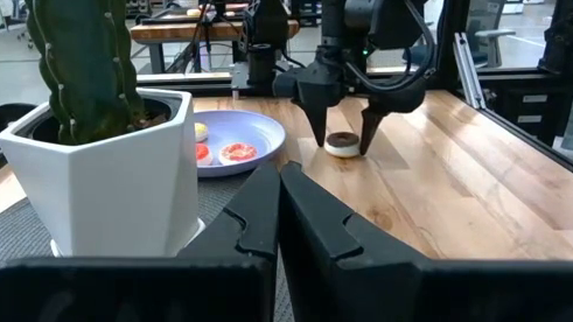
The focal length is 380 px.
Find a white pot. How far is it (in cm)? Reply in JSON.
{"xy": [111, 188], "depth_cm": 25.0}
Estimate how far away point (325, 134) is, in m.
0.511
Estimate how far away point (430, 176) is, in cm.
43.7
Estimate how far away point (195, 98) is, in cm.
74.8
